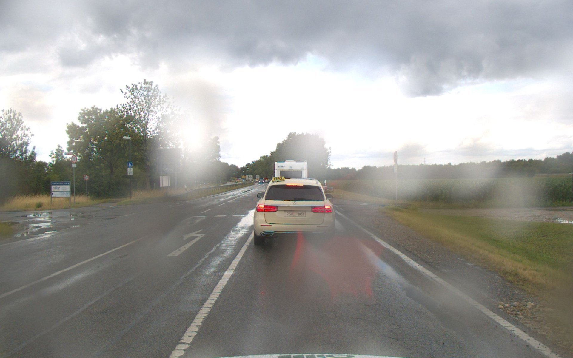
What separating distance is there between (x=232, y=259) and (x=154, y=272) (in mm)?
1621

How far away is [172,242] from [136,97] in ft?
140

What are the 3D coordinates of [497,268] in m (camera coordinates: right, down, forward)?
(3.72, 1.59, 8.70)

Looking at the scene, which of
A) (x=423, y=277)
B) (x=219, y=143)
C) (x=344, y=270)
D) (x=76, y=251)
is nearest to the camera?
(x=423, y=277)

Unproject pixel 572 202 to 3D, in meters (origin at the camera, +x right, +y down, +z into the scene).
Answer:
(19.98, 1.76, 34.21)

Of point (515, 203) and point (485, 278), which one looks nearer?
point (485, 278)

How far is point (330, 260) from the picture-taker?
31.6 ft

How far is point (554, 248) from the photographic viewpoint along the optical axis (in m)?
13.8

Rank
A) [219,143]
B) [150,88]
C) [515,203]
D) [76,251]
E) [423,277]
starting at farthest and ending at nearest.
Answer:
[219,143] > [150,88] > [515,203] > [76,251] > [423,277]

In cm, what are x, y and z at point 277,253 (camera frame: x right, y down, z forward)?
(-28, 150, 981)

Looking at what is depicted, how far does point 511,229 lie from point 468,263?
1017 cm

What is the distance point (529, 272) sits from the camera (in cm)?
838

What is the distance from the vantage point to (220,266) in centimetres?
829

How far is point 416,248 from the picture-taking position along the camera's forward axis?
11318 millimetres

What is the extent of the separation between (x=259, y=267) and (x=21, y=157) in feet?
184

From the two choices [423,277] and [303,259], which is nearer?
[423,277]

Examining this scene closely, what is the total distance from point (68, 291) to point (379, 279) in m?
4.45

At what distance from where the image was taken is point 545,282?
7430 millimetres

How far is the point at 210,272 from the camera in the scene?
776 cm

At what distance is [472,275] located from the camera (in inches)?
317

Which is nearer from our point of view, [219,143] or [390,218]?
[390,218]

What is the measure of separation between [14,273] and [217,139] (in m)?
62.5

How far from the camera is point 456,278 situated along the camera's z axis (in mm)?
7828
